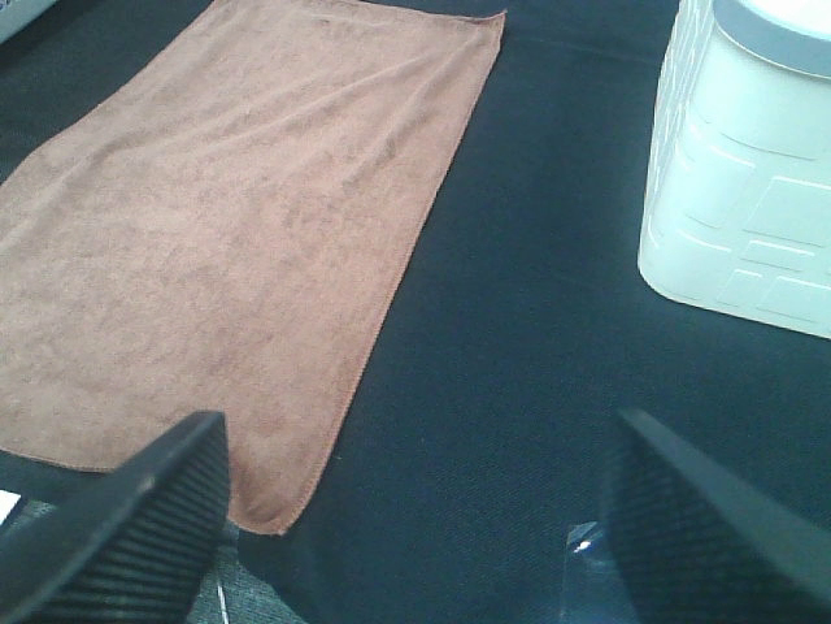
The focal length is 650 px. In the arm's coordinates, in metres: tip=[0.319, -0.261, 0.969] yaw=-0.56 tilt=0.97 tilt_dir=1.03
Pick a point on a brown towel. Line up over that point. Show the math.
Brown towel: pixel (205, 241)
Spot straight below the gripper: below the image
Gap right in the image ≈ -0.157 m
Gap up in the image ≈ 0.267 m
Image right, in the arm's axes = (cos(yaw), sin(yaw)) = (cos(-0.56), sin(-0.56)) = (0.847, -0.531)
Image up, in the arm's axes = (-sin(yaw), cos(yaw)) = (0.531, 0.847)
Move = gap right × image right + gap up × image up = -0.157 × (0.847, -0.531) + 0.267 × (0.531, 0.847) = (0.009, 0.310) m
New position = tip + move = (0.319, -0.261) + (0.009, 0.310) = (0.328, 0.049) m
Distance to move = √(0.009² + 0.310²) = 0.310 m
Already lined up (within 0.02 m)? 0.310 ≥ 0.02, so no
